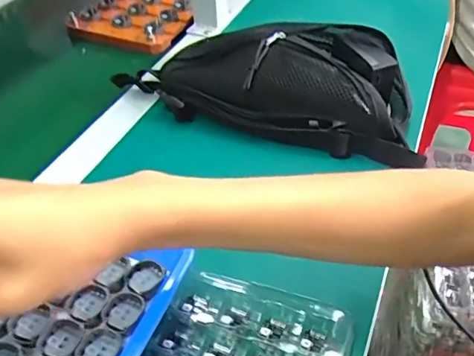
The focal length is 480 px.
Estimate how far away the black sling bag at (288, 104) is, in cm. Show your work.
Endpoints: (112, 76), (408, 126)
Real span ~ 33.4 cm
Span in the image = sqrt((408 - 112)**2 + (126 - 76)**2) = 300 px
Distance = focal length * real span / span in the image = 480 * 33.4 / 300 = 53.4 cm
